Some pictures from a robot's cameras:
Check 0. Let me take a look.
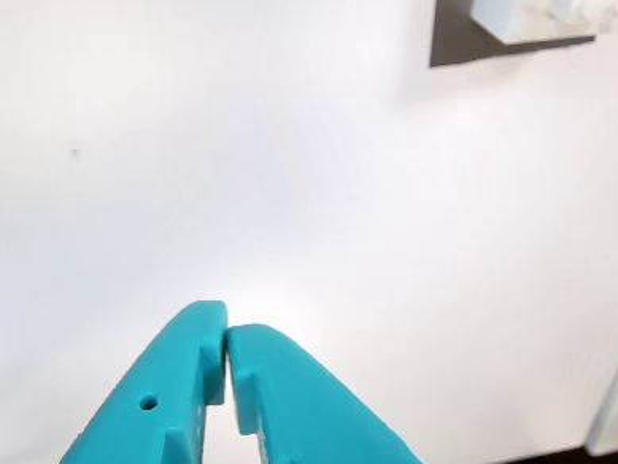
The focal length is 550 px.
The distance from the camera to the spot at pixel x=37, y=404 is 0.212 meters.
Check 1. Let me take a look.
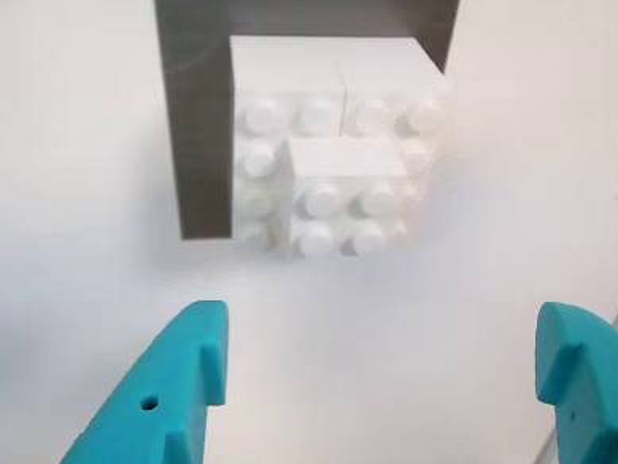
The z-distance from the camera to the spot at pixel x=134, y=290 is 0.120 meters.
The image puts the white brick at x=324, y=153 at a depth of 0.077 meters.
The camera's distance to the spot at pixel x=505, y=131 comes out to 0.107 meters.
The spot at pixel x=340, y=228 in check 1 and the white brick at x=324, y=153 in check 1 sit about 0.011 meters from each other.
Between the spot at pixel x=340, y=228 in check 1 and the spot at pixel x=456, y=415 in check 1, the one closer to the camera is the spot at pixel x=340, y=228 in check 1.
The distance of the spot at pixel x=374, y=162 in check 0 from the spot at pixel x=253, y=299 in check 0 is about 0.066 meters.
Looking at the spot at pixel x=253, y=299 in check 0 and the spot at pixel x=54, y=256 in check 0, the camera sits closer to the spot at pixel x=54, y=256 in check 0.
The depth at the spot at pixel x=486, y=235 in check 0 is 0.202 meters.
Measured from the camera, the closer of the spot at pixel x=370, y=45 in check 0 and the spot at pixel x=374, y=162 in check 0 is the spot at pixel x=370, y=45 in check 0.
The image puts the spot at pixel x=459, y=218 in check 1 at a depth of 0.121 meters.
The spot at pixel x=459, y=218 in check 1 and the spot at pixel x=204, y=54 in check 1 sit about 0.065 meters from each other.
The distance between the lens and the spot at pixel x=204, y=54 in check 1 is 0.087 meters.
